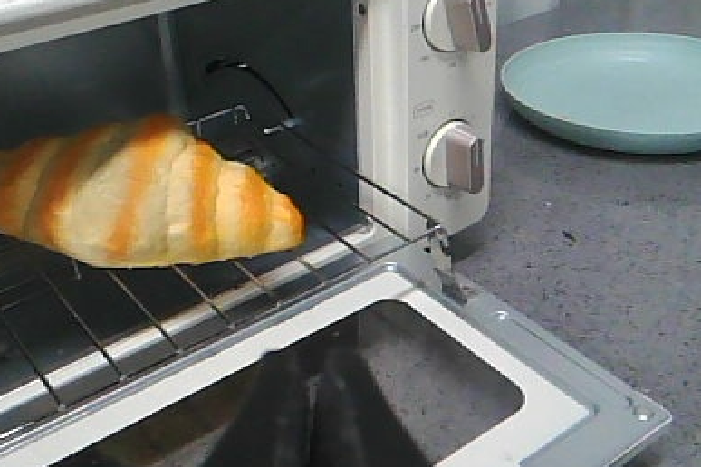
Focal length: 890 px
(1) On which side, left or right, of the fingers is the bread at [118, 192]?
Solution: left
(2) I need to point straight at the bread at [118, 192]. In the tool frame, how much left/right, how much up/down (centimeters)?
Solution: 7.5 to the left, 6.9 down
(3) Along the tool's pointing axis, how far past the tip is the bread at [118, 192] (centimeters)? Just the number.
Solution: 24.4
